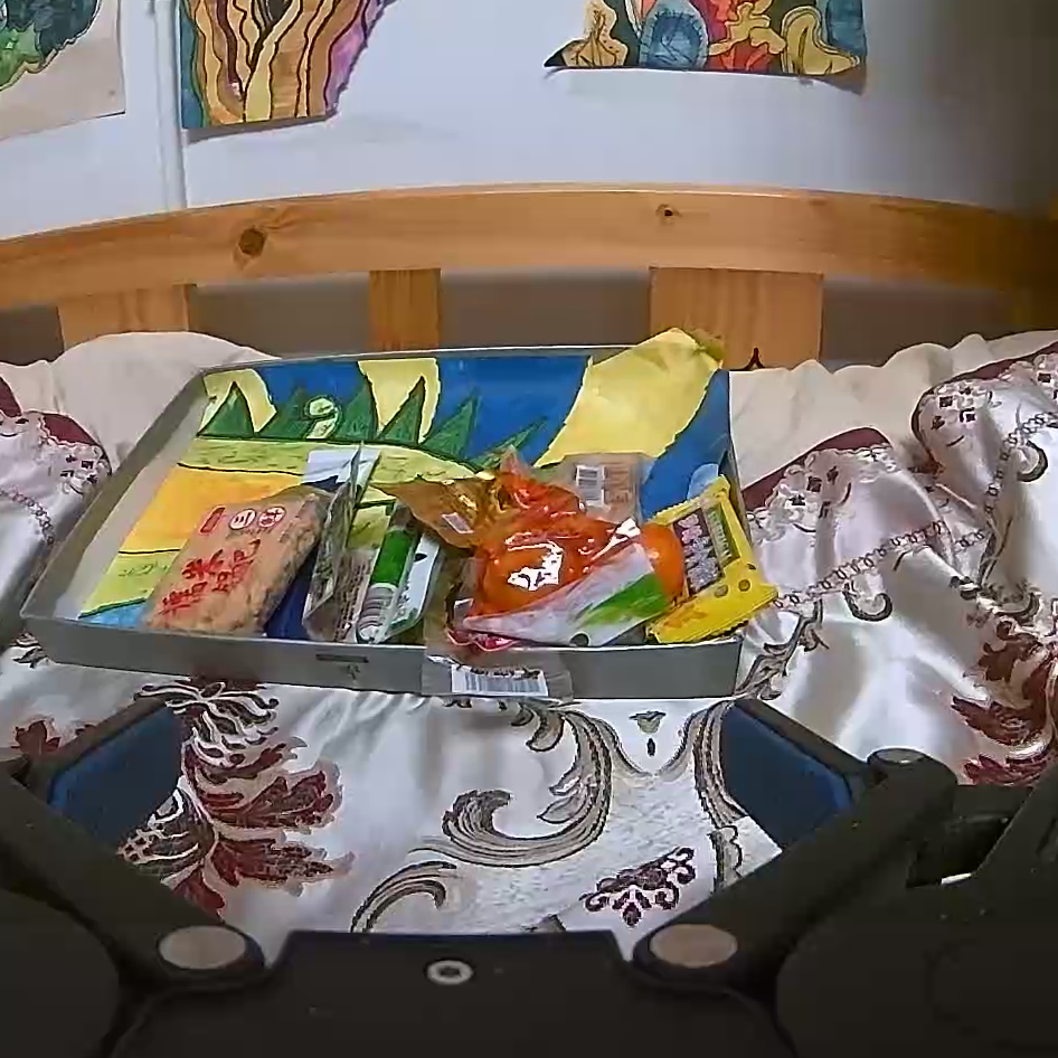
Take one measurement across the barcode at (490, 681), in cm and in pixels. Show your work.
Actual size ~ 3.4 cm
Edges: (451, 678), (546, 686)
Size in the image = sqrt((546 - 451)**2 + (686 - 678)**2) = 95 px
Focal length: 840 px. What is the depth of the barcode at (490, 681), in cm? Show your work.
Depth = focal length * actual size / size in the image = 840 * 3.4 / 95 = 30.1 cm
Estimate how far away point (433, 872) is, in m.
0.266
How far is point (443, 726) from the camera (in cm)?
33.7
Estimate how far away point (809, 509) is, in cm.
39.8
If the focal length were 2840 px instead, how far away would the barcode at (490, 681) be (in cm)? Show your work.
Depth = focal length * actual size / size in the image = 2840 * 3.4 / 95 = 101.6 cm
